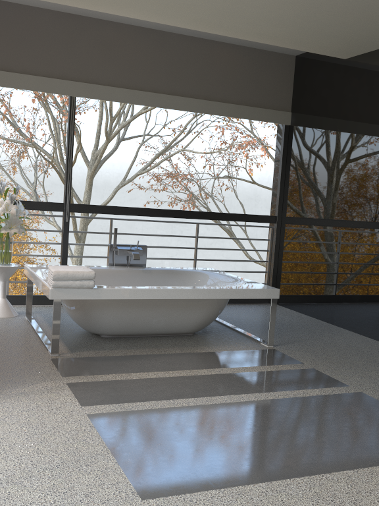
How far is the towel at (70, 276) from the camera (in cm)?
441.2
